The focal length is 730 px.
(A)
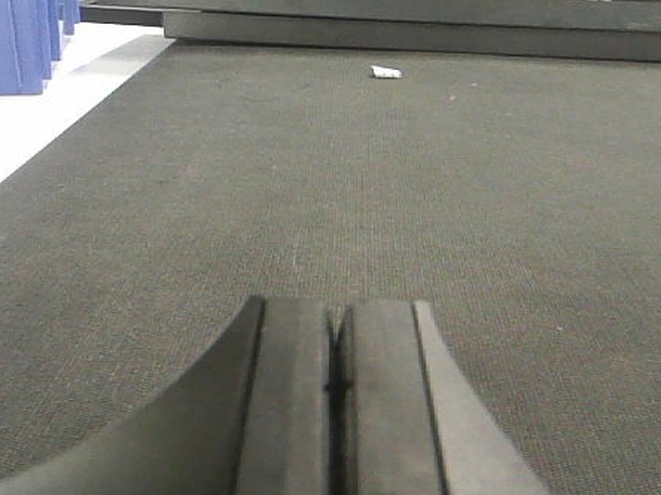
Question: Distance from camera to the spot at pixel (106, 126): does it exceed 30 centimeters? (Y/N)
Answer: Y

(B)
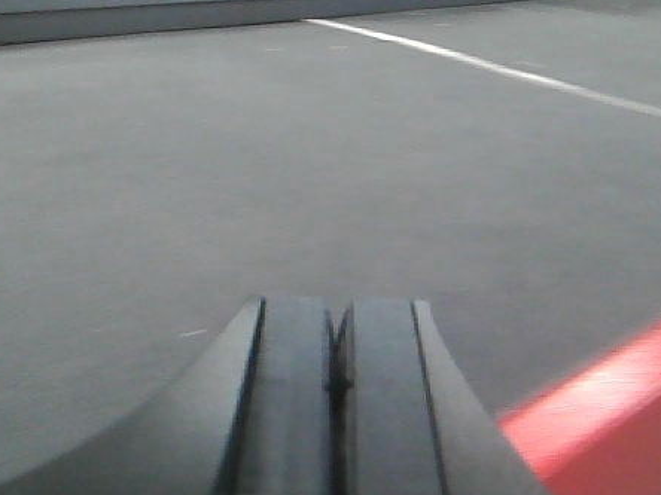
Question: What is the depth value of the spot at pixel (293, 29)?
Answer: 112.9 centimeters

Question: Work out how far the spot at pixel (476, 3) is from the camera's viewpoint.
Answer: 144.7 centimeters

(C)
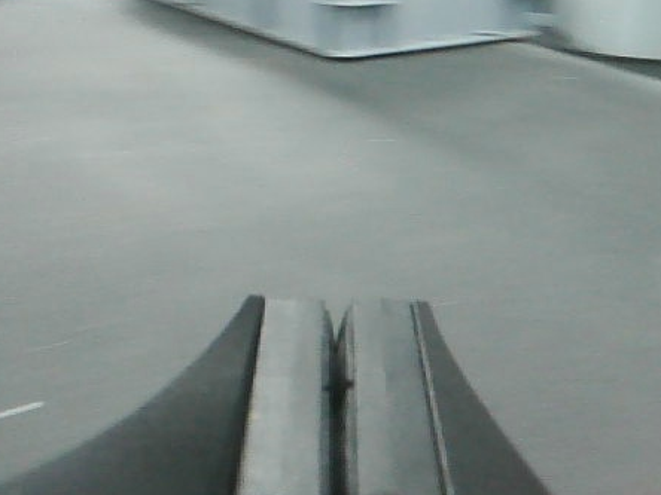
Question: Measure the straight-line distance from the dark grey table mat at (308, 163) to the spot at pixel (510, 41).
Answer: 61.8 centimeters

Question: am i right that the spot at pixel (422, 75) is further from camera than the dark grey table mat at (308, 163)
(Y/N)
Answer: Y

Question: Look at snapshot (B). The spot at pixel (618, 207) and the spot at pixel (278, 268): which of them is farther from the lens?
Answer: The spot at pixel (618, 207)

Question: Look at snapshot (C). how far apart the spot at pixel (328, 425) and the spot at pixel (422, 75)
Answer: 80.6 centimeters

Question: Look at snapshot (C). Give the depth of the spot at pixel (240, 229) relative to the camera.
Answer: 46.2 centimeters

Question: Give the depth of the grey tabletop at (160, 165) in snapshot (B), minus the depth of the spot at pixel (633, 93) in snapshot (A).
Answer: -23.0 centimeters

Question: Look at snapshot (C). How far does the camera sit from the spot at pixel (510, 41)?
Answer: 106.4 centimeters

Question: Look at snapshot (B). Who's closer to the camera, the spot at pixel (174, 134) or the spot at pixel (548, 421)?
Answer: The spot at pixel (548, 421)

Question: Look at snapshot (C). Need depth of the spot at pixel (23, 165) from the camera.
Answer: 52.7 centimeters

